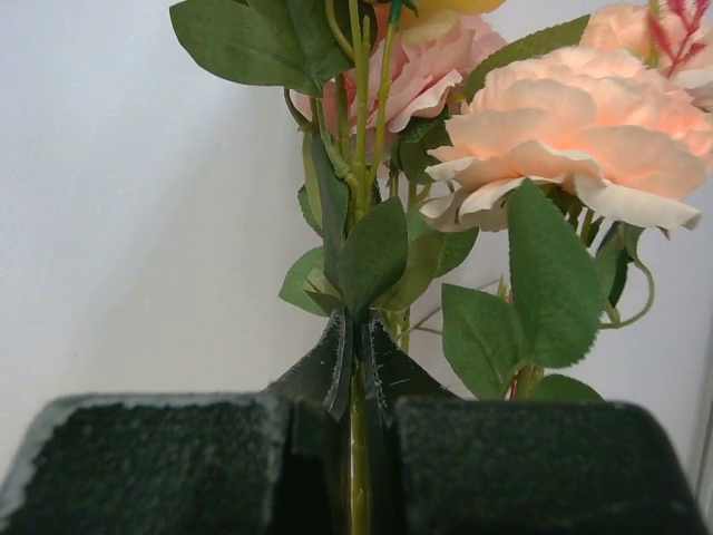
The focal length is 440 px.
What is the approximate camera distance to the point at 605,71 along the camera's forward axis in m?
0.128

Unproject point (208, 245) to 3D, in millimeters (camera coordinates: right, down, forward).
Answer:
(-131, -21, 374)

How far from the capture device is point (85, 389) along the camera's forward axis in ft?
1.451

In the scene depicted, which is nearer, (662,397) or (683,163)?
(683,163)

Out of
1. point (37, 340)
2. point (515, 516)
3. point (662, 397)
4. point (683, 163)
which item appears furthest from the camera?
point (37, 340)

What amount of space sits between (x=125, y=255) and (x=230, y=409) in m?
0.412

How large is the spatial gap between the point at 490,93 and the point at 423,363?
0.881 feet

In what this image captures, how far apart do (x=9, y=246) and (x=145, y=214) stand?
154mm

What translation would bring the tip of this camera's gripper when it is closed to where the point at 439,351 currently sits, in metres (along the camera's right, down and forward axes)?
(0.065, 0.050, 0.211)

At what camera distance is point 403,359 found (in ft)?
0.320

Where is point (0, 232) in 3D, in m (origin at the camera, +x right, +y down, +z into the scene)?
(-0.341, -0.036, 0.407)

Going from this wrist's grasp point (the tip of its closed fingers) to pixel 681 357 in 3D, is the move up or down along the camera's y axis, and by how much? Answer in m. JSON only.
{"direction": "down", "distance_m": 0.050}

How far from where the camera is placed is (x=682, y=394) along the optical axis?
1.116ft

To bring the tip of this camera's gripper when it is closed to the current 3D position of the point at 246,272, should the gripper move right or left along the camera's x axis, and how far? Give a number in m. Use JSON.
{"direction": "left", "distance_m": 0.098}

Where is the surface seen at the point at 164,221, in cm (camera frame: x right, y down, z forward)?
(-17.0, -4.3, 37.5)

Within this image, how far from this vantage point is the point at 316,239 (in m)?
0.356

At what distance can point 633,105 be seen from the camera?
12.0 cm

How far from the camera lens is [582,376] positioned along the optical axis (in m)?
0.351

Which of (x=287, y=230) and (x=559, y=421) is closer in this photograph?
(x=559, y=421)

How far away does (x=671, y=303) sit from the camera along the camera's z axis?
32.3cm

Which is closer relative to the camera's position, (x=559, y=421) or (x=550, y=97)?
(x=559, y=421)

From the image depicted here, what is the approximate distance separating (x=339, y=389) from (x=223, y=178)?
1.018 ft

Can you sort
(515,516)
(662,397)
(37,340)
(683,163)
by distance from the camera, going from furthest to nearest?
1. (37,340)
2. (662,397)
3. (683,163)
4. (515,516)

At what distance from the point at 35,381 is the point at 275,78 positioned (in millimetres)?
474

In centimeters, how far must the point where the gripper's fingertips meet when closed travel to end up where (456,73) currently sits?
10.4

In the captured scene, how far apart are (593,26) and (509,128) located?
65mm

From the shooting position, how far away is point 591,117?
0.390ft
